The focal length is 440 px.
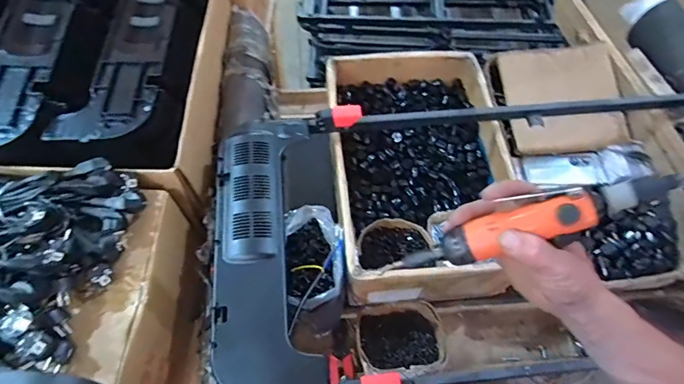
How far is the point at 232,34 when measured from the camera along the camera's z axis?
1.003m

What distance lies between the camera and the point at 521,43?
5.598 ft

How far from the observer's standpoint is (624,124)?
953 mm

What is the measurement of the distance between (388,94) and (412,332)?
0.544 metres

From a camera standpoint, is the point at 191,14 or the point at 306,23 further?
the point at 306,23

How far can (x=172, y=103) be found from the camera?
784mm

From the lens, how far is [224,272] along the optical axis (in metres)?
0.684

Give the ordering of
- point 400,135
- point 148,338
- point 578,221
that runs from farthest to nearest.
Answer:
point 400,135 → point 148,338 → point 578,221

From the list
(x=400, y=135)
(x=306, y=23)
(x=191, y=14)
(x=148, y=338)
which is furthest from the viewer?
(x=306, y=23)

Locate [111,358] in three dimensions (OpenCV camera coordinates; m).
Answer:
(-0.317, 0.229, 0.599)

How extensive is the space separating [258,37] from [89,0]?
34.7 centimetres

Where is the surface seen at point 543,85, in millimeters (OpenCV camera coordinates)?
(496, -262, 1069)

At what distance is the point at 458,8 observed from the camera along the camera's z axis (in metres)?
2.013

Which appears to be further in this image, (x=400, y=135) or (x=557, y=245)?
(x=400, y=135)

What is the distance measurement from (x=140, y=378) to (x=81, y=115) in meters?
0.442

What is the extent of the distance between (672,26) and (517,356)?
0.874 m

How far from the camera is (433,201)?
97.0 cm

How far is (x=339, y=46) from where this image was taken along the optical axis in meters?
1.664

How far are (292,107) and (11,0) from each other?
62.4 cm

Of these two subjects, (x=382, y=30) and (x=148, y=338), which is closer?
(x=148, y=338)

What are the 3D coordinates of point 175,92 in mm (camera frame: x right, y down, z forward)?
(-305, -181, 796)

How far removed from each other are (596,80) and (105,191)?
1.069 metres

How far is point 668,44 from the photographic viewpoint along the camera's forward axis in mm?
1077
